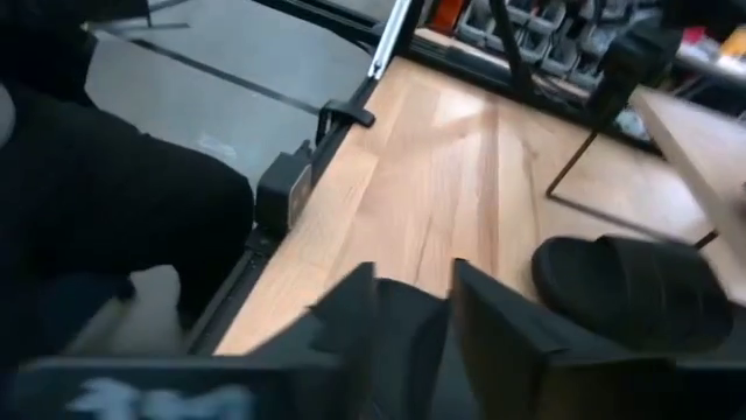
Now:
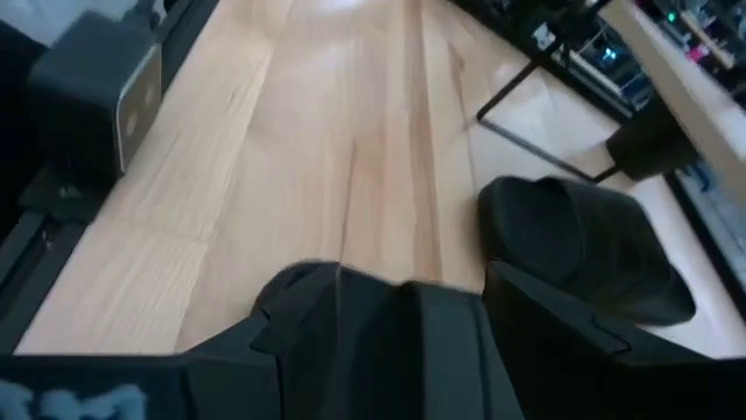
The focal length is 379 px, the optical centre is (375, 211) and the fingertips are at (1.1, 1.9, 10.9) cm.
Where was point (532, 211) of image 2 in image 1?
[582, 262]
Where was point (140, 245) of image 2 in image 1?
[294, 269]
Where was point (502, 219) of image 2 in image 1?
[547, 266]
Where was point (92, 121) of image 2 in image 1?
[278, 202]
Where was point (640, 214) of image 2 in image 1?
[701, 264]
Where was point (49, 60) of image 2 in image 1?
[266, 175]
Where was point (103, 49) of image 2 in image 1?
[286, 169]
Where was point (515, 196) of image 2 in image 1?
[563, 250]
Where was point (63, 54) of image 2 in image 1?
[271, 172]
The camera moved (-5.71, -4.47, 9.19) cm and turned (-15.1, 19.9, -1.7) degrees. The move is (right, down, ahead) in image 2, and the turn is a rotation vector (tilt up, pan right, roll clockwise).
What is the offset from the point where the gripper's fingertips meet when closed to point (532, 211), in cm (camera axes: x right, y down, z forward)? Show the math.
Match in image 1: (582, 262)
Lens distortion: small
With the camera's turn undone = (582, 262) rotated by (15.1, -19.9, 1.7) degrees = (433, 164)
Shift in x = 433 - 532 = -99 px
Pixels from centre = 433 - 375 = 58 px
Depth = (focal length × move right - pixels from centre × move ahead) / shift = (379 × (-5.71) - 58 × 9.19) / (-99) = (-2164.09 - 533.02) / (-99) = -2697.11 / (-99) = 27.2 cm
Right of the camera = (x - centre x) × depth / focal length = (532 - 375) × 27.2 / 379 = 11.3 cm
Down from the camera = (y - centre y) × depth / focal length = (211 - 211) × 27.2 / 379 = 0.0 cm
From the fingertips = (right, down, depth) - fingertips = (11.3, 0.0, 27.2) - (1.1, 1.9, 10.9) = (10.2, -1.9, 16.3) cm
Would closing now pinch that exact spot? no
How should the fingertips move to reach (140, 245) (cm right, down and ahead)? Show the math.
Match in image 1: (294, 269)
Lens distortion: small
With the camera's turn undone = (294, 269) rotated by (15.1, -19.9, 1.7) degrees = (138, 164)
Shift in y = 164 - 245 = -81 px
Pixels from centre = 164 - 211 = -47 px
Depth = (focal length × move down - pixels from centre × move ahead) / shift = (379 × (-4.47) - (-47) × 9.19) / (-81) = (-1694.13 - (-431.93)) / (-81) = -1262.2 / (-81) = 15.6 cm
Right of the camera = (x - centre x) × depth / focal length = (140 - 375) × 15.6 / 379 = -9.7 cm
Down from the camera = (y - centre y) × depth / focal length = (245 - 211) × 15.6 / 379 = 1.4 cm
From the fingertips = (right, down, depth) - fingertips = (-9.7, 1.4, 15.6) - (1.1, 1.9, 10.9) = (-10.8, -0.5, 4.7) cm
Would closing now pinch that exact spot? no
